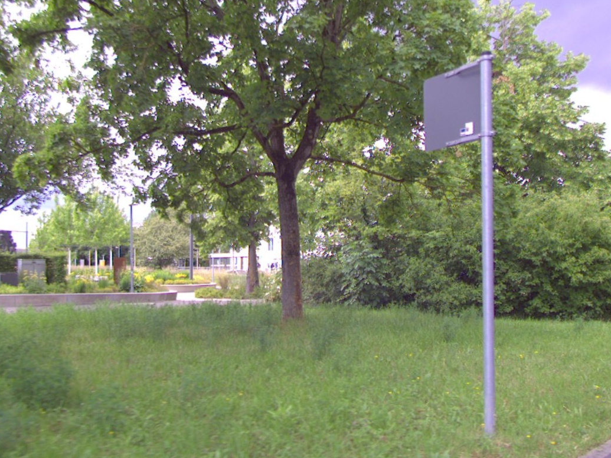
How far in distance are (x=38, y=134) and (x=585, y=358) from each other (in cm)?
1084

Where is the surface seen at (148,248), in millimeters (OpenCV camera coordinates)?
(-15096, 1795, 54873)

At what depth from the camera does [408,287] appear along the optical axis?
763 inches

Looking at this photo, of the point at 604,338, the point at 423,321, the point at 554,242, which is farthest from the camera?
the point at 554,242

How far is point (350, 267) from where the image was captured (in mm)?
19158

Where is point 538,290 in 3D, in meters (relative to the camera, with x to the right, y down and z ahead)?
(6.81, 1.76, 18.09)

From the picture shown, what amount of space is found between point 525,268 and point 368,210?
5245mm

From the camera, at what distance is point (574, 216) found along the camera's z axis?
16.1 meters

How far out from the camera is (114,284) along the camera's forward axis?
85.0ft

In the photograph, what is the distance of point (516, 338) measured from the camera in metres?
9.92

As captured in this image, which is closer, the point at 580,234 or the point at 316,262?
the point at 580,234

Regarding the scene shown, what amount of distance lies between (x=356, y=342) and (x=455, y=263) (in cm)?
1013

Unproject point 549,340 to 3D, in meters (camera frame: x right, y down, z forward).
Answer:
(3.85, 1.72, 9.77)

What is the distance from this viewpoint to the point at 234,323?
10.8 m

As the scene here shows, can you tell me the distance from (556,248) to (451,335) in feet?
24.3

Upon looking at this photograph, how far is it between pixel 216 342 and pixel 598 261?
1340 centimetres

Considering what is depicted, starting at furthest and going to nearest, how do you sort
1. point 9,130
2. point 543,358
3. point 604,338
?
point 9,130
point 604,338
point 543,358

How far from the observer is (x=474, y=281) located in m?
18.0

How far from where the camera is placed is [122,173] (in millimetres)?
22905

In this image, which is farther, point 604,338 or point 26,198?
point 26,198

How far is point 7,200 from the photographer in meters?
20.5

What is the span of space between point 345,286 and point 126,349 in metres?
12.4
